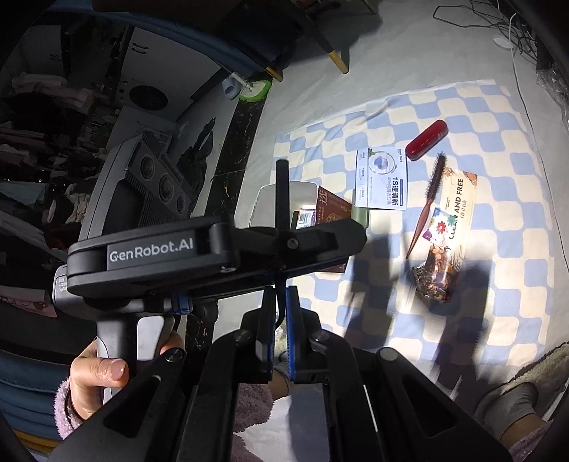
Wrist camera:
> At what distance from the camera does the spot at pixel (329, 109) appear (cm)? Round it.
About 56 cm.
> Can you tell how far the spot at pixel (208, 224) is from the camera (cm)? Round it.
7 cm from the camera.
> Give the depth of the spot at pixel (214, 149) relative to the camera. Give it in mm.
The depth is 1089 mm.
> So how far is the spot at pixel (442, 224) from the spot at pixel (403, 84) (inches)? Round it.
roughly 15 in
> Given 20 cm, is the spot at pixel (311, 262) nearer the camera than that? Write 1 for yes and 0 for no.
1
